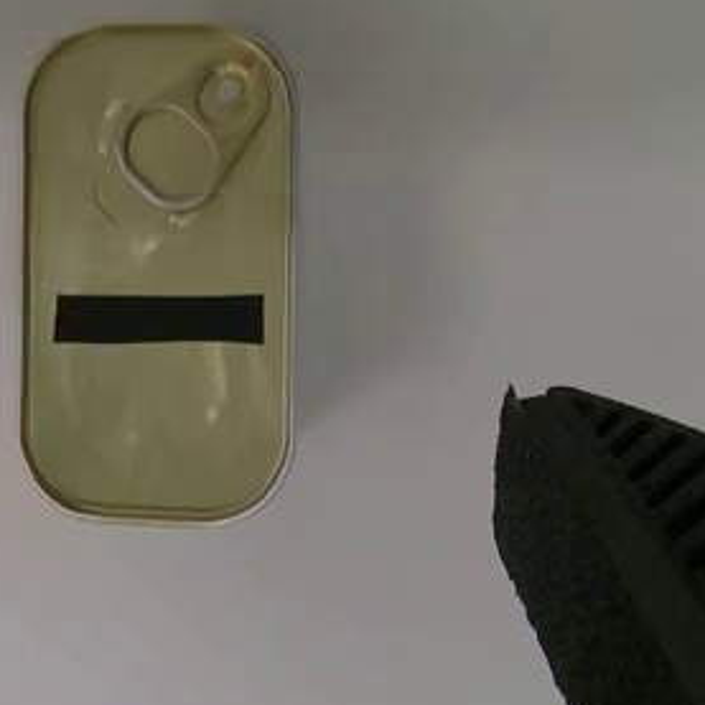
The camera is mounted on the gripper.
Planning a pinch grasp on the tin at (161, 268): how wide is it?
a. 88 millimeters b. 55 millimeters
b

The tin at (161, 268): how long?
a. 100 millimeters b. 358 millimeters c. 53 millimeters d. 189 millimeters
a

